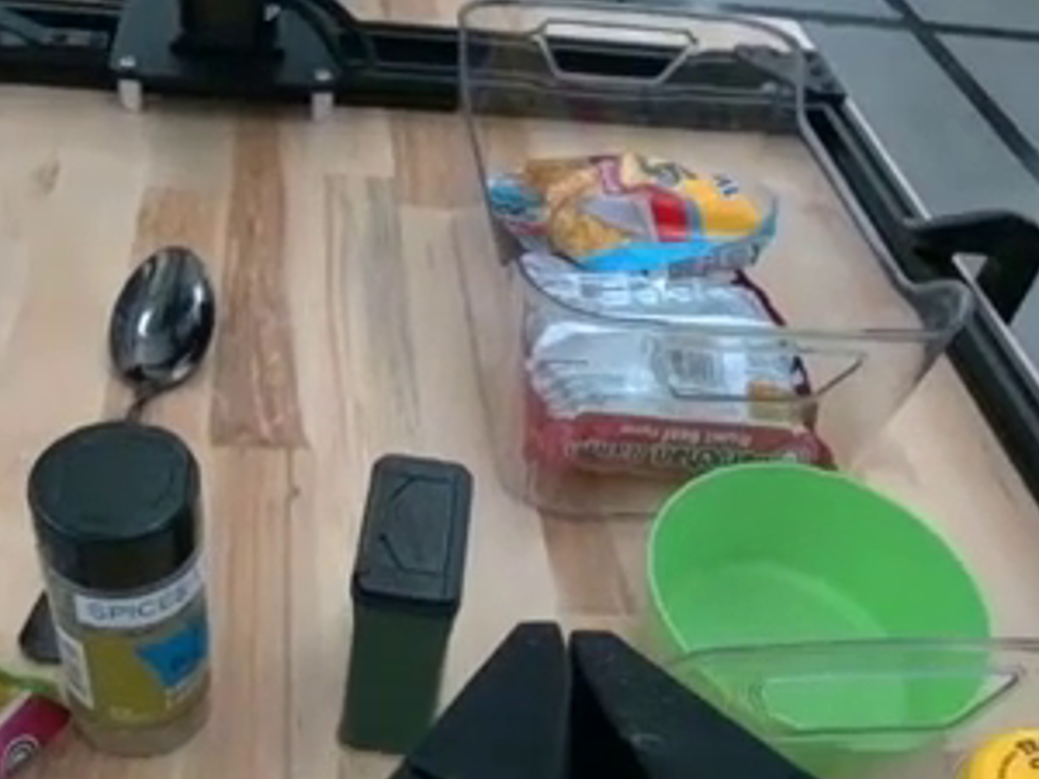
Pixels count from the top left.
If you counted objects on each side of the photo's vertical midline, which side's count, right or left, would leave out the spice jar at (112, 482)?
A: right
B: left
A
If you faced the camera, which of your ears, right or left, would be nearer to the spice jar at (112, 482)?
A: left
B: right
B
